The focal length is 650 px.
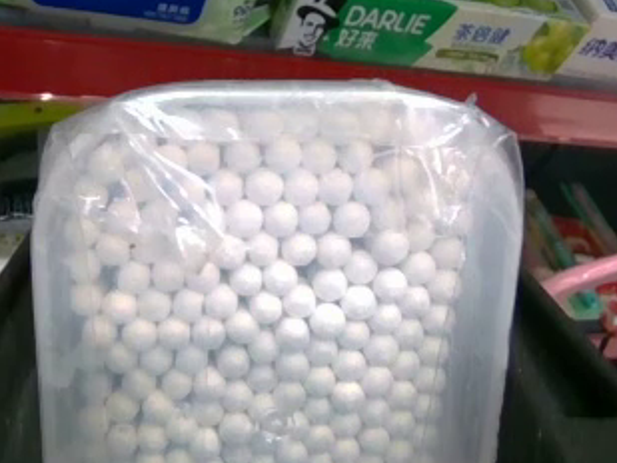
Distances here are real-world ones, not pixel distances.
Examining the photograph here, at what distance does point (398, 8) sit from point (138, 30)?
0.163 metres

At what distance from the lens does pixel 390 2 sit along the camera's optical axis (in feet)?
1.388

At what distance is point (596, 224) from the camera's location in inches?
44.81

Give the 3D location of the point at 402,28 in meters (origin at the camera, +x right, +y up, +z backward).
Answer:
(0.057, 0.129, -0.441)

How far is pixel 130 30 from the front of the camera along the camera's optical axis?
37.8 centimetres

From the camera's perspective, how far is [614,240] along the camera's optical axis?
1.132 meters

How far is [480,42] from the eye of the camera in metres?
0.474

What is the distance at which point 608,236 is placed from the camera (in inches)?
44.51

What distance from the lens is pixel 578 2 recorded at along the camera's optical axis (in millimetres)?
523

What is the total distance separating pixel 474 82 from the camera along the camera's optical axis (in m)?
0.498

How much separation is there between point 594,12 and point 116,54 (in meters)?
0.338

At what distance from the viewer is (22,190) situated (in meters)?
0.689

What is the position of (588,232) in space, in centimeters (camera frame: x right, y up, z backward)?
(42.5, -0.3, -111.5)

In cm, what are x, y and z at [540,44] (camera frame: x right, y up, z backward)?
(15.7, 12.9, -49.5)
